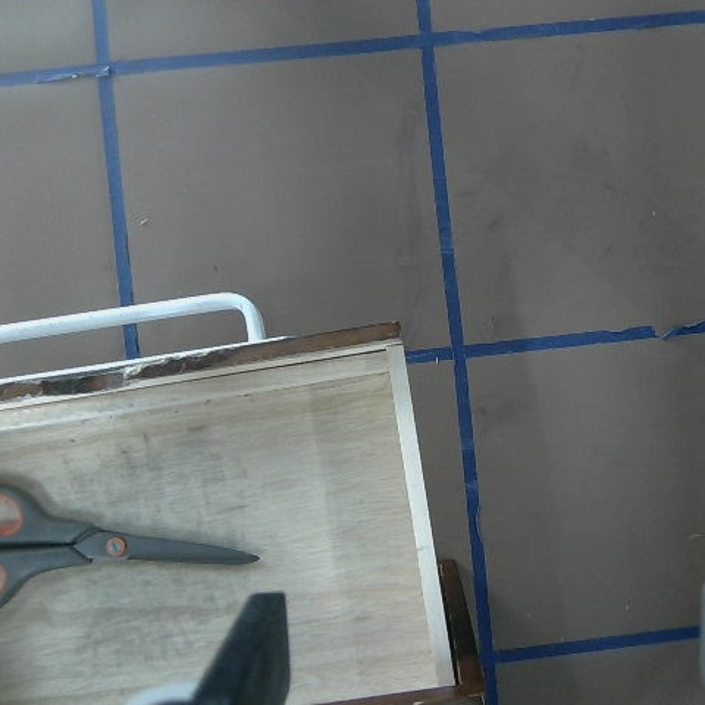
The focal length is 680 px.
I need to move sideways to line up with the scissors, and the move is 0.253 m to the left.
Projected onto the approach axis, the distance from the fingertips to the scissors comes to 0.215 m.
